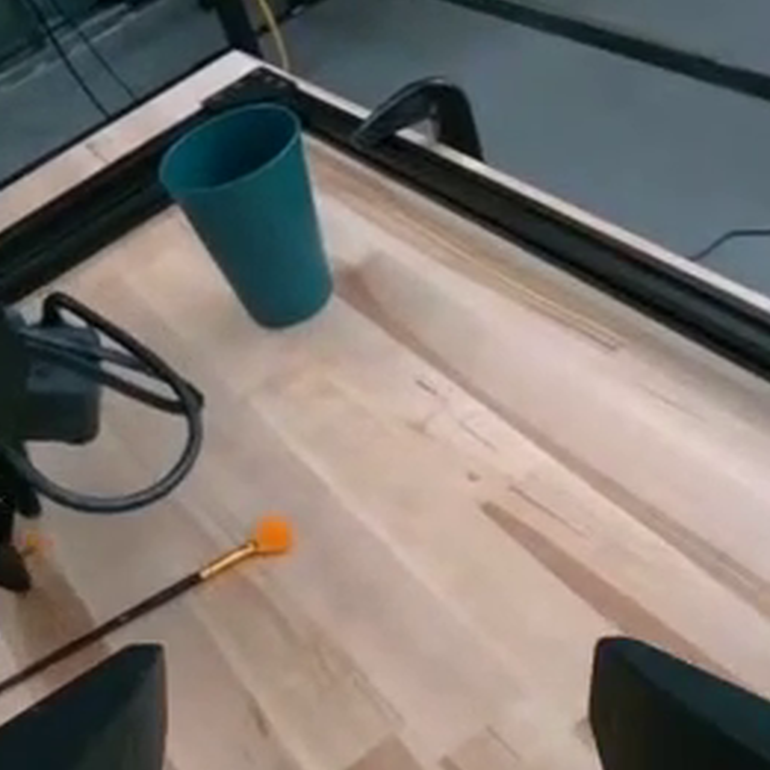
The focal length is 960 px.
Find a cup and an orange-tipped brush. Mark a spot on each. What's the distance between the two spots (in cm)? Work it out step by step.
Cup: at (243, 187), depth ~ 50.2 cm
Orange-tipped brush: at (269, 541), depth ~ 47.2 cm
Difference in the image plane ~ 18.6 cm
Depth difference = 50.2 - 47.2 = 3.0 cm
Total distance = sqrt(difference in the image plane**2 + depth difference**2) = sqrt(18.6**2 + 3.0**2) = 18.8 cm
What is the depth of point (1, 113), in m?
3.200
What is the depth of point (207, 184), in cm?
55.6
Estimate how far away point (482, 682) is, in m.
0.388
